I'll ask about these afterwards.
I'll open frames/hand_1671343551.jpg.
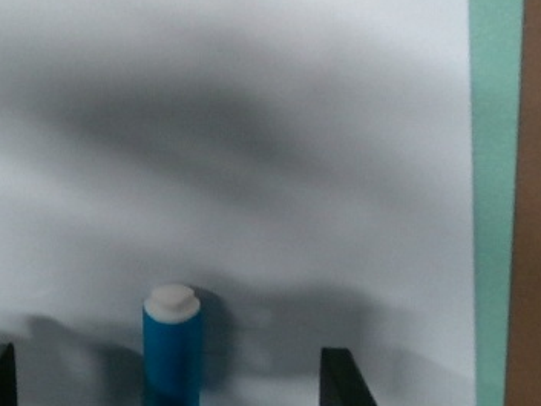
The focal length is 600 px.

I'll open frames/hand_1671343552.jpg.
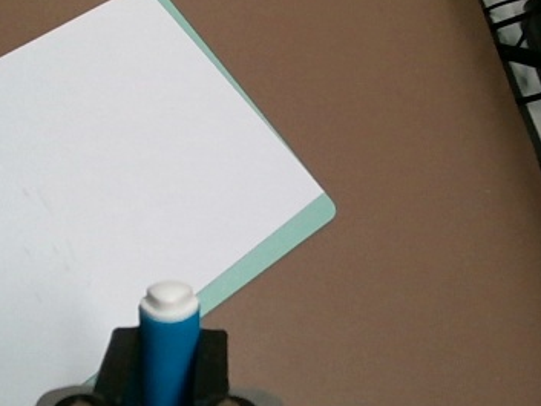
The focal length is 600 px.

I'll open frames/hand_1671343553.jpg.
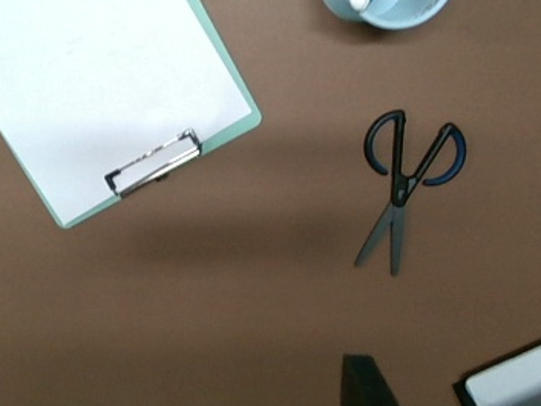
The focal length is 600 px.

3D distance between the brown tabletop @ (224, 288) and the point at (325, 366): 0.136 meters
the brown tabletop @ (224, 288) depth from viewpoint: 0.598 meters
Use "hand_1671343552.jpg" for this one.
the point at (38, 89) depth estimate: 0.387 meters
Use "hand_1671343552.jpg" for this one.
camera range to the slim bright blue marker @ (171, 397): 0.148 meters
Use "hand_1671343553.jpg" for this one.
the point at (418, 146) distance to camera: 0.580 meters
